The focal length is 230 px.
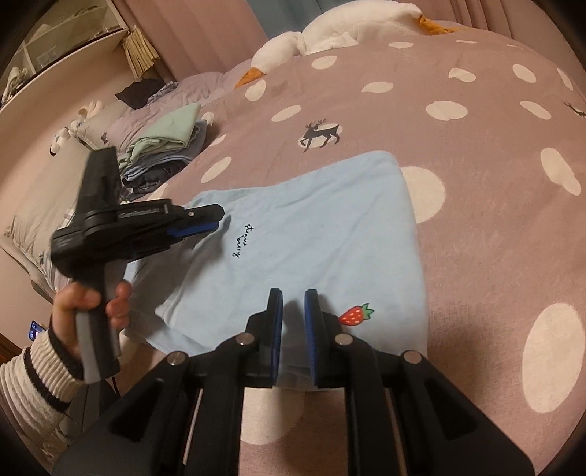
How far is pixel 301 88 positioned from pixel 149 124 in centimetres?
76.7

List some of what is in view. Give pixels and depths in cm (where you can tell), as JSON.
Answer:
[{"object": "bed cover", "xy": [476, 147], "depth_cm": 16.6}, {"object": "white goose plush", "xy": [330, 37]}]

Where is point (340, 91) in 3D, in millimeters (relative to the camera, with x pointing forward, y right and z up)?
(387, 96, 310)

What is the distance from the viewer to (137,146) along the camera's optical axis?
40.9cm

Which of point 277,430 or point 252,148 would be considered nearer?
point 277,430

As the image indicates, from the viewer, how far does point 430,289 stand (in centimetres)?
11.9

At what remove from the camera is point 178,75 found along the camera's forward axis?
1.145 meters

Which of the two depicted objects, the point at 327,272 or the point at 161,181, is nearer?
the point at 327,272

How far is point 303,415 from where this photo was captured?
0.339ft

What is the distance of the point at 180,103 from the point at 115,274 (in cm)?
108.9

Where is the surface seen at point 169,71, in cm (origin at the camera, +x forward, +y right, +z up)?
(111.5, -92.1, 124.4)

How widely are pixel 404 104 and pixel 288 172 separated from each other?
220 millimetres

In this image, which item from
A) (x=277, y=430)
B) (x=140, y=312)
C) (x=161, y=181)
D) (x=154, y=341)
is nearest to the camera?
(x=277, y=430)

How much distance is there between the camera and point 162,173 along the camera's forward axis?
47.7 centimetres

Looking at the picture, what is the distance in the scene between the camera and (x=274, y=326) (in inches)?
3.57

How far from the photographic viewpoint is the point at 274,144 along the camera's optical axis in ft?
1.126

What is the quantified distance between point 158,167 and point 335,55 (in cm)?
51.9

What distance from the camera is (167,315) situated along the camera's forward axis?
18.5cm
